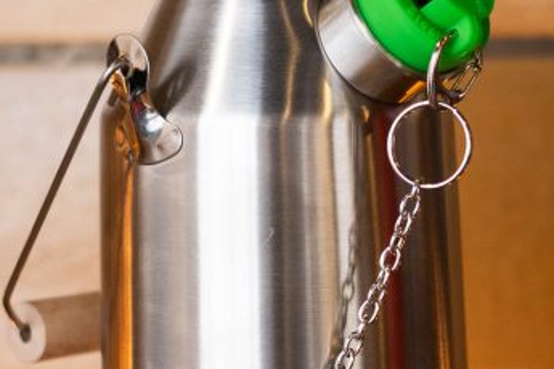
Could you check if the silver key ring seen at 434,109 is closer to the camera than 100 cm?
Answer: yes
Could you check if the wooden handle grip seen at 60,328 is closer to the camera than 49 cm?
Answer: no
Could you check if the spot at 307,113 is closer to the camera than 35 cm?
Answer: no
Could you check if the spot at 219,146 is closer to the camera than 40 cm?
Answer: no
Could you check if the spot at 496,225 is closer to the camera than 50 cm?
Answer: no
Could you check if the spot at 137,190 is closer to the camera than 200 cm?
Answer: yes
